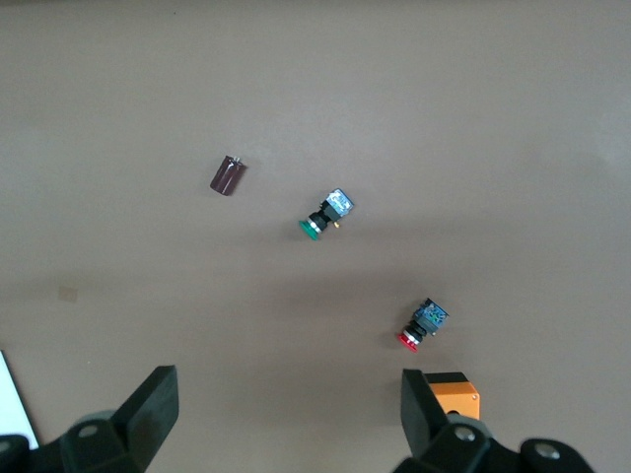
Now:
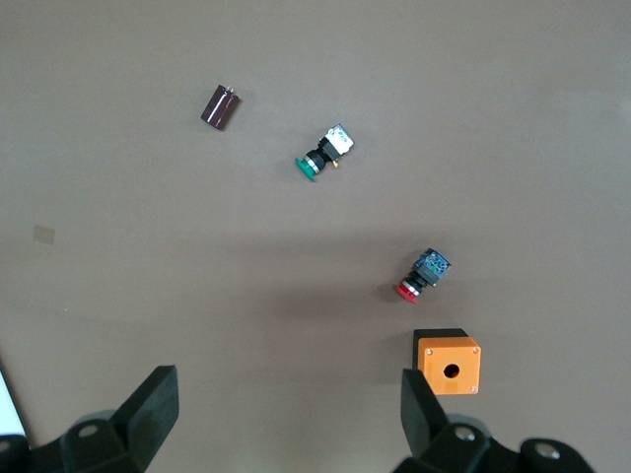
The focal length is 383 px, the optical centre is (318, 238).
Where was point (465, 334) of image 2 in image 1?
[465, 379]
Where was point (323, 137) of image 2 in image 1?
[324, 200]
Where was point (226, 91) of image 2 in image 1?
[232, 161]
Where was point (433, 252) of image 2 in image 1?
[431, 303]
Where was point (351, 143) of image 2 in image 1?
[350, 205]
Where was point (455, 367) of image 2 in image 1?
[456, 412]
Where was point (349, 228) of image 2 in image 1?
[351, 281]
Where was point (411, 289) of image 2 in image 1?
[411, 338]
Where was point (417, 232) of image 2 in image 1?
[416, 283]
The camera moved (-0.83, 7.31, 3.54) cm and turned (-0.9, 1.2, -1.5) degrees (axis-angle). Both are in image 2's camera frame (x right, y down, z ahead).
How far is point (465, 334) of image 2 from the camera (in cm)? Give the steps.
In image 1: (465, 379)
Lens distortion: small
Without the rotation = (465, 379) rotated by (0.9, -1.2, 1.5) degrees = (451, 375)
Disparity in y = 375 - 334 = 41 px
Pixels from centre = 375 - 238 = 137 px
Depth = (focal length · move down - pixels from centre · move ahead) / disparity = (383 · 7.31 - 137 · 3.54) / 41 = (2799.73 - 484.98) / 41 = 2314.75 / 41 = 56.5 cm
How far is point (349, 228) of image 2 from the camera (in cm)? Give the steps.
In image 1: (351, 281)
Lens distortion: small
Without the rotation = (351, 281) rotated by (0.9, -1.2, 1.5) degrees = (342, 276)
Disparity in y = 276 - 228 = 48 px
Pixels from centre = 276 - 238 = 38 px
Depth = (focal length · move down - pixels from centre · move ahead) / disparity = (383 · 7.31 - 38 · 3.54) / 48 = (2799.73 - 134.52) / 48 = 2665.21 / 48 = 55.5 cm
